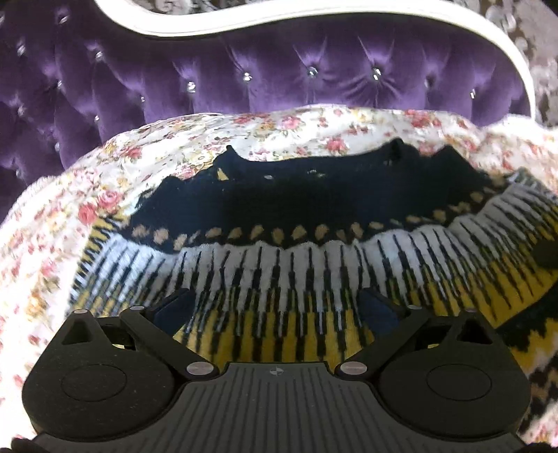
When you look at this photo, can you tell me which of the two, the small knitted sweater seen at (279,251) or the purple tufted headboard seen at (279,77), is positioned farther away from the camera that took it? purple tufted headboard
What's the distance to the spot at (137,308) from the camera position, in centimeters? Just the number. 9.2
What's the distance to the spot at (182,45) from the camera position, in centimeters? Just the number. 29.5
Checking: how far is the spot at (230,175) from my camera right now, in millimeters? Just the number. 217
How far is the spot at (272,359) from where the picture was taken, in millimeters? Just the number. 111
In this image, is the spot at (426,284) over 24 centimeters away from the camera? no
